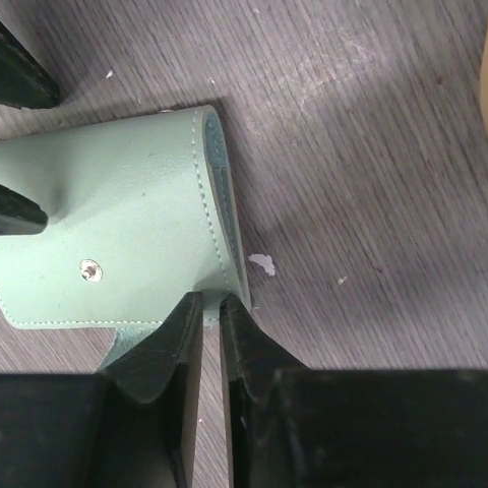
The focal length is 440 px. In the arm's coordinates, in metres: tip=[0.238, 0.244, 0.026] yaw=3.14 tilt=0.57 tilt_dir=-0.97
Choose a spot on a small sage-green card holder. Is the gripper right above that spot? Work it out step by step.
Small sage-green card holder: pixel (125, 180)
Spot straight below the gripper: (208, 302)
Error right in the picture ≈ -0.026 m
Error up in the picture ≈ 0.041 m
Picture right, in the arm's axes = (cos(yaw), sin(yaw)) = (cos(3.14), sin(3.14)) = (-1.000, 0.002)
Picture up, in the arm's axes = (-sin(yaw), cos(yaw)) = (-0.002, -1.000)
Move = error right × picture right + error up × picture up = -0.026 × (-1.000, 0.002) + 0.041 × (-0.002, -1.000) = (0.026, -0.041) m
Goal = tip + move = (0.238, 0.244) + (0.026, -0.041) = (0.264, 0.203) m
Distance to move = √(0.026² + (-0.041)²) = 0.049 m
Lined up (within 0.02 m)? 0.049 ≥ 0.02, so no
